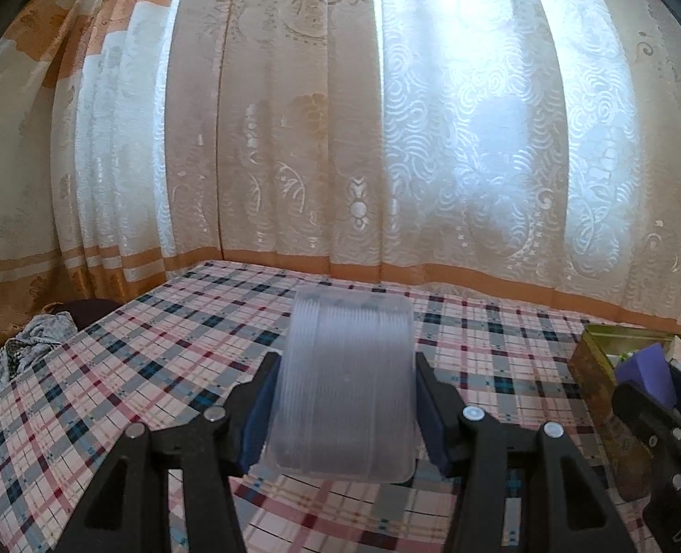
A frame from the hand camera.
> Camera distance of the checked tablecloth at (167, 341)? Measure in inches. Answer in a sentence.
The checked tablecloth at (167, 341) has a depth from the camera of 11.0 inches.
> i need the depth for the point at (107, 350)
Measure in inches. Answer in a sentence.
Relative to the camera, the point at (107, 350) sits at a depth of 9.8 inches.
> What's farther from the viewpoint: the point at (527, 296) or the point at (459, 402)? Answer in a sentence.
Depth comparison of the point at (527, 296) and the point at (459, 402): the farther is the point at (527, 296).
